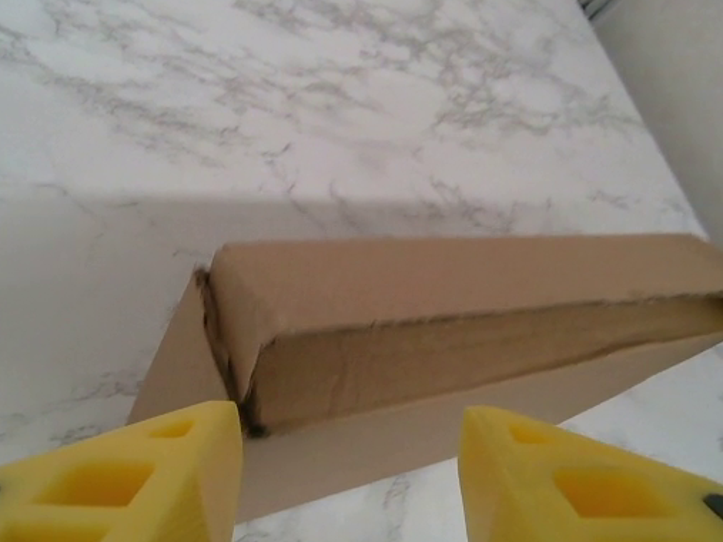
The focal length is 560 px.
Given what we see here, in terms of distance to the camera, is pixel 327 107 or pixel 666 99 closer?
pixel 327 107

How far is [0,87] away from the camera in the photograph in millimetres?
315

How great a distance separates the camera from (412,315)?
0.15 m

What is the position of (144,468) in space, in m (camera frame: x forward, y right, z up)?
(0.070, -0.027, -0.025)

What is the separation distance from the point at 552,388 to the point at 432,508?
0.489ft

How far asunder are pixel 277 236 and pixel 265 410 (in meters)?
0.24

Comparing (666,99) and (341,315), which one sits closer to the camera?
(341,315)

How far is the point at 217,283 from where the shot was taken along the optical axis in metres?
0.15

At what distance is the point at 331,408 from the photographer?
14.8 cm

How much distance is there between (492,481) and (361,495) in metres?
0.26

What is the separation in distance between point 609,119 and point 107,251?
61.1 centimetres

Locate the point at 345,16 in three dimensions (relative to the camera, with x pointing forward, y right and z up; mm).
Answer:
(510, -15, 235)

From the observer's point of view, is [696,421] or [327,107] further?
[696,421]

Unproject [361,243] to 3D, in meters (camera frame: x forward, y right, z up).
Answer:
(0.173, 0.000, 0.009)

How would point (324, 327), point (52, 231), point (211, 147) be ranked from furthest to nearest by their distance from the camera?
1. point (211, 147)
2. point (52, 231)
3. point (324, 327)

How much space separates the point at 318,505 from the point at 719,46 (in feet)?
2.47

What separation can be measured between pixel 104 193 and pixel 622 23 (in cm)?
79.8

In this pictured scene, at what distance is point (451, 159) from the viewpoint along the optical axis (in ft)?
1.62

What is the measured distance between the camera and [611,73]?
74.9 cm

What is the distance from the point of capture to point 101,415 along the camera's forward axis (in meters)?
0.27

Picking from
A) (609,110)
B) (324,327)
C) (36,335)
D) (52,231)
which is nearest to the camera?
(324,327)

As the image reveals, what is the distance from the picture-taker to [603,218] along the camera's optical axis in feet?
1.89

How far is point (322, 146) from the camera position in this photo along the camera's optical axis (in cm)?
42.3
